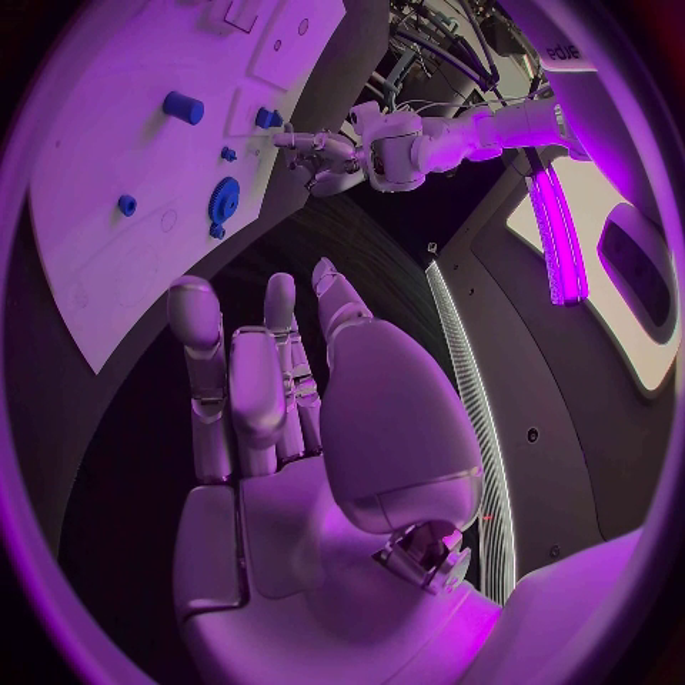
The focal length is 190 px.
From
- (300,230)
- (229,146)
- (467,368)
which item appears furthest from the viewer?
(467,368)

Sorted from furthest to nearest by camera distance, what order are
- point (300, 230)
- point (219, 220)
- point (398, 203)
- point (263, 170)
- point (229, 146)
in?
point (398, 203), point (300, 230), point (263, 170), point (219, 220), point (229, 146)

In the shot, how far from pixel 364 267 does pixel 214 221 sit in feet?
4.763

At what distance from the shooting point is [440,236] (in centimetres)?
261.2

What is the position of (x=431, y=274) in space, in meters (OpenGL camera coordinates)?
(1.456, 0.838, -2.699)

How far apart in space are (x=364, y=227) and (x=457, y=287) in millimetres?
1334

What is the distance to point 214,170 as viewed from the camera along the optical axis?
0.598 ft

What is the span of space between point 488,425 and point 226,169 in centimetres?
190.2

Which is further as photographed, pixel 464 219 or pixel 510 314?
pixel 464 219

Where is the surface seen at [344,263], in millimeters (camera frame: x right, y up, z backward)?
(51, 479, -1409)

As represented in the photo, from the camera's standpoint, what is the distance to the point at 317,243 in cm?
129.9

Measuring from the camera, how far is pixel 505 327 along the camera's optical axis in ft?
4.602

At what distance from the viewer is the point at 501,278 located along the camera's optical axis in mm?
1604

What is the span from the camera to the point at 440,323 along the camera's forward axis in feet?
7.249

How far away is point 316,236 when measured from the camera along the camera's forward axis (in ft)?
4.354

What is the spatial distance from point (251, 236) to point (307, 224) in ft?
3.284

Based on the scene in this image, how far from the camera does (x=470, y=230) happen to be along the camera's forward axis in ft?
7.561

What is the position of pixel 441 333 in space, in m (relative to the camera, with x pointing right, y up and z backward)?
(1.242, 0.084, -2.097)

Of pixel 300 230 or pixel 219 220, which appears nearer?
pixel 219 220

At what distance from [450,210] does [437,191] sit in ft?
1.095

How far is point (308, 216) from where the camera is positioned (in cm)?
139.7

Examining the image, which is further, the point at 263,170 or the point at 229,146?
the point at 263,170

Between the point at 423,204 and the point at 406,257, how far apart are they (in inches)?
30.13
